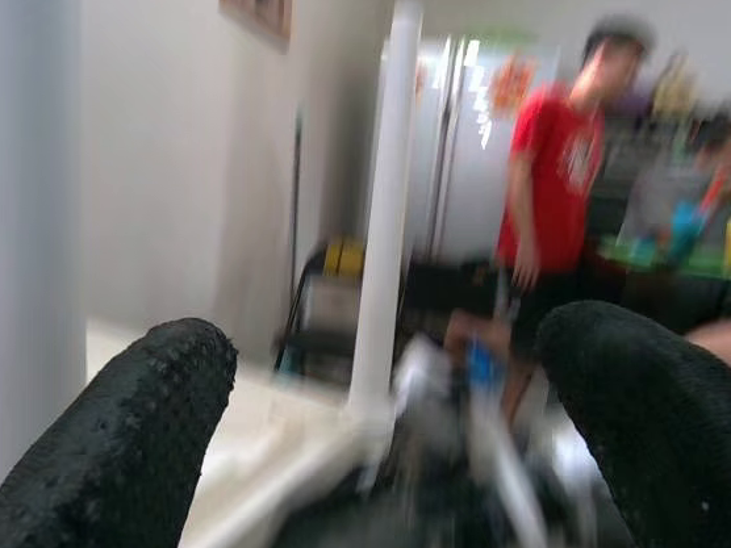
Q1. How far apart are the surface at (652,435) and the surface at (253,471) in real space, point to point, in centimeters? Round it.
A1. 44 centimeters

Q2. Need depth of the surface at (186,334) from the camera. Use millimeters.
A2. 84 millimeters

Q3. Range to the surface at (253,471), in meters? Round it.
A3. 0.46 meters

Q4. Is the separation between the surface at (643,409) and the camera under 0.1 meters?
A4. yes

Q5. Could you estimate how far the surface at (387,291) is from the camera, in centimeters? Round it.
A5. 60 centimeters

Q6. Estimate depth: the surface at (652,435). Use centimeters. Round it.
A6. 7 centimeters

